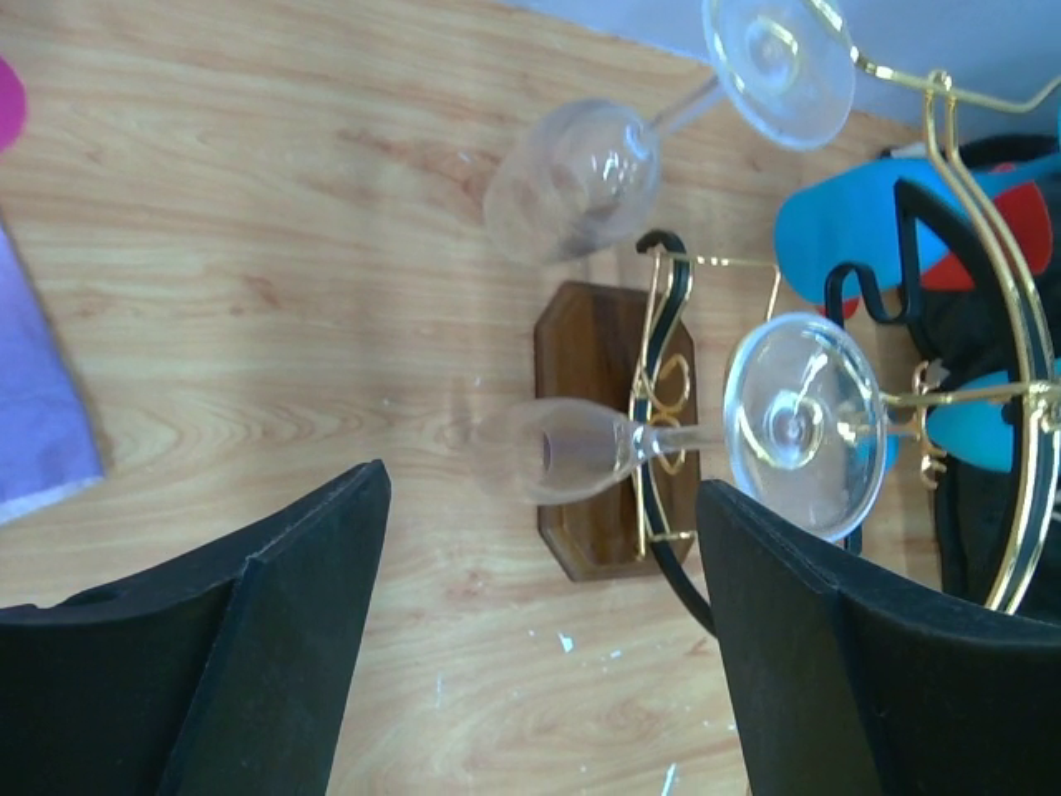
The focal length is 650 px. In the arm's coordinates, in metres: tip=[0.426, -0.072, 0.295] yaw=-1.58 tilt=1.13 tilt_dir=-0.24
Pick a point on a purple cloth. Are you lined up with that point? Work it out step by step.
Purple cloth: pixel (50, 456)
Where the gripper would land if lowered vertically: (343, 514)
Gap right in the image ≈ -0.146 m
Gap up in the image ≈ 0.021 m
Image right, in the arm's axes = (cos(yaw), sin(yaw)) = (cos(-1.58), sin(-1.58)) = (-0.009, -1.000)
Image up, in the arm's axes = (-sin(yaw), cos(yaw)) = (1.000, -0.009)
Move = gap right · image right + gap up · image up = -0.146 · (-0.009, -1.000) + 0.021 · (1.000, -0.009) = (0.022, 0.146) m
Goal = tip + move = (0.426, -0.072) + (0.022, 0.146) = (0.448, 0.074) m
Length of the move = √(0.022² + 0.146²) = 0.148 m
Lined up (within 0.02 m)? 0.148 ≥ 0.02, so no
